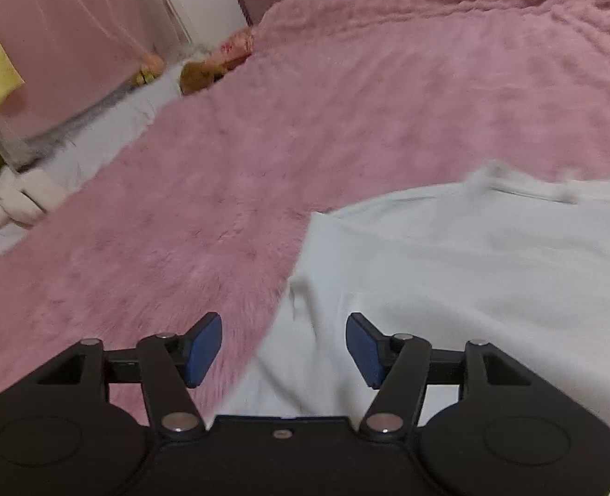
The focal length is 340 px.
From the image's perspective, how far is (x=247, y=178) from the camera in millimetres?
460

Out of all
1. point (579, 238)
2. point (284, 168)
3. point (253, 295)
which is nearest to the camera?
point (579, 238)

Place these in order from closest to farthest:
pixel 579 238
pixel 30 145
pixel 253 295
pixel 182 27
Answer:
1. pixel 579 238
2. pixel 253 295
3. pixel 30 145
4. pixel 182 27

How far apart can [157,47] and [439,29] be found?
119.8 cm

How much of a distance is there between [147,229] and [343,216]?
0.970ft

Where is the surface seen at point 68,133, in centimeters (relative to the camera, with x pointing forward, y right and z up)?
(102.2, -87.4, 42.3)

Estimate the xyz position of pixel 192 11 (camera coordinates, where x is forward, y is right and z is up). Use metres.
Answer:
(1.369, -0.538, 1.171)

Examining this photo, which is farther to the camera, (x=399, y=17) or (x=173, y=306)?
(x=399, y=17)

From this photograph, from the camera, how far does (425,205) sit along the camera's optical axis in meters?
0.293

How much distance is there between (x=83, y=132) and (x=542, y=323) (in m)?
1.354

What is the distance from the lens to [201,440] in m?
0.052

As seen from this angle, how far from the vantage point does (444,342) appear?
0.643 ft

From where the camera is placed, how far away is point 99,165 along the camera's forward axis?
39.78 inches

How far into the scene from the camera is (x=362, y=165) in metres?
0.379

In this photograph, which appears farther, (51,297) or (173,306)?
(51,297)

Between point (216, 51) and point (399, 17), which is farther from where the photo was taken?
point (216, 51)

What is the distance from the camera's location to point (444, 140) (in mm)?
352

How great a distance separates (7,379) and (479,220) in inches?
24.17

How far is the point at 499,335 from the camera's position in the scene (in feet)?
0.574

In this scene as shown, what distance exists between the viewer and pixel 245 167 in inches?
19.05

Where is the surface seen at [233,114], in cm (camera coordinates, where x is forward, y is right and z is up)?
(70.7, -15.2, 29.0)

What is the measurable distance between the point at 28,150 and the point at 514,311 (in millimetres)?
1350

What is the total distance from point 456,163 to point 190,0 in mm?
1689
